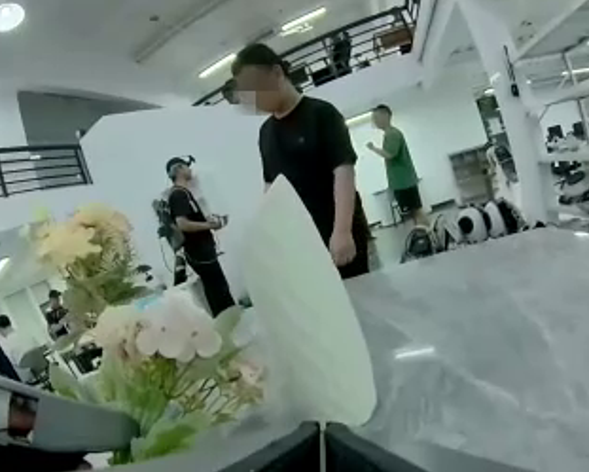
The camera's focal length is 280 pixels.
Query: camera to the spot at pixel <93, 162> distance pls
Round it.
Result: 4.42 m
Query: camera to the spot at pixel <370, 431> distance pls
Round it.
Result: 0.19 m
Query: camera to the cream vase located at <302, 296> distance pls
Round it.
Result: 0.19 m
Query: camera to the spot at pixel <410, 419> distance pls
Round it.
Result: 0.19 m
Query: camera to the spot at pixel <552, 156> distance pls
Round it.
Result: 1.73 m
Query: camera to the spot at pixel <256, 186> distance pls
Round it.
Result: 3.79 m
